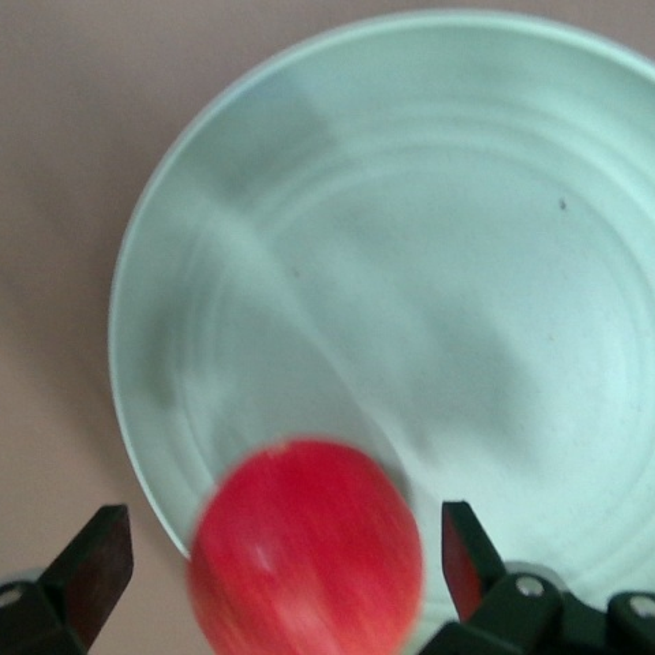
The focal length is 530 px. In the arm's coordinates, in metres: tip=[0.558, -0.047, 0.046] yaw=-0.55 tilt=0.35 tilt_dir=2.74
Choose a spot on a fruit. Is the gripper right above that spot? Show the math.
Fruit: pixel (307, 566)
Spot straight below the gripper: (286, 521)
Error right in the image ≈ 0.017 m
Error up in the image ≈ 0.005 m (as if seen from straight overhead; perspective puts the point's pixel below the landing spot)
Image right, in the arm's axes = (cos(yaw), sin(yaw)) = (cos(-0.55), sin(-0.55)) = (0.853, -0.523)
Image up, in the arm's axes = (-sin(yaw), cos(yaw)) = (0.523, 0.853)
Move = error right × image right + error up × image up = 0.017 × (0.853, -0.523) + 0.005 × (0.523, 0.853) = (0.017, -0.005) m
New position = tip + move = (0.558, -0.047) + (0.017, -0.005) = (0.575, -0.052) m
Distance to move = √(0.017² + (-0.005)²) = 0.018 m
Lined up (within 0.02 m)? 0.018 < 0.02, so yes
